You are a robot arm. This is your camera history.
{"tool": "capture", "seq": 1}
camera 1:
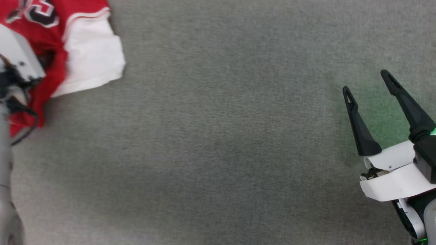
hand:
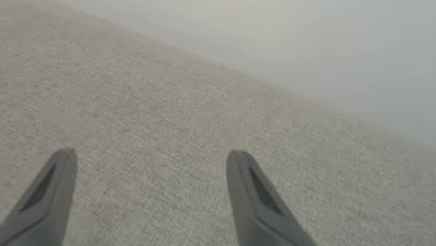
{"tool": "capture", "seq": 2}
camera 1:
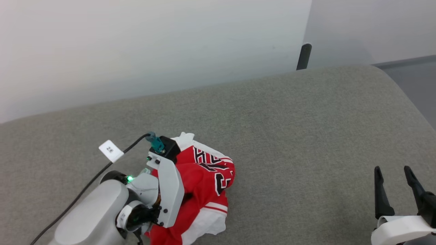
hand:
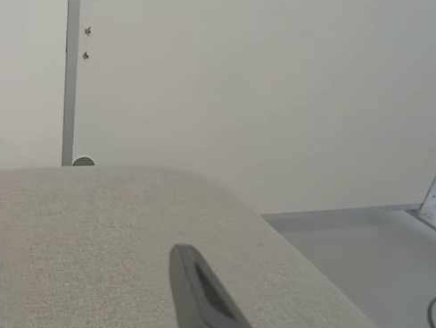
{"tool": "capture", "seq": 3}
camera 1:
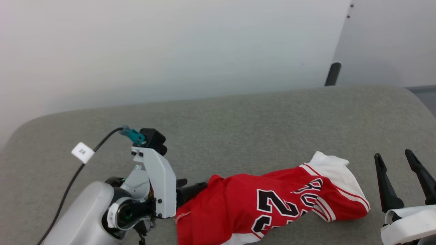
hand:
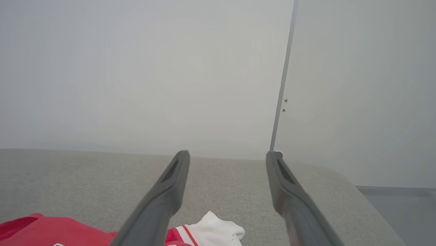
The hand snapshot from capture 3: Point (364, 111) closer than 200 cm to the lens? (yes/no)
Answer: yes
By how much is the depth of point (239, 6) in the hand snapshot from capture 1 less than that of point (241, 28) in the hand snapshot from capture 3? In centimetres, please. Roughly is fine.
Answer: 10 cm
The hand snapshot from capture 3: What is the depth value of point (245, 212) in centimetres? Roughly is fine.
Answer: 36 cm
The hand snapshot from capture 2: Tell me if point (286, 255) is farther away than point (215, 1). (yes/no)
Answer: no
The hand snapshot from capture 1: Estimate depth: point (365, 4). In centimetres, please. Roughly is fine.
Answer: 44 cm
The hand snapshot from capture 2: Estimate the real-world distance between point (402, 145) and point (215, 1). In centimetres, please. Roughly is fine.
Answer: 56 cm
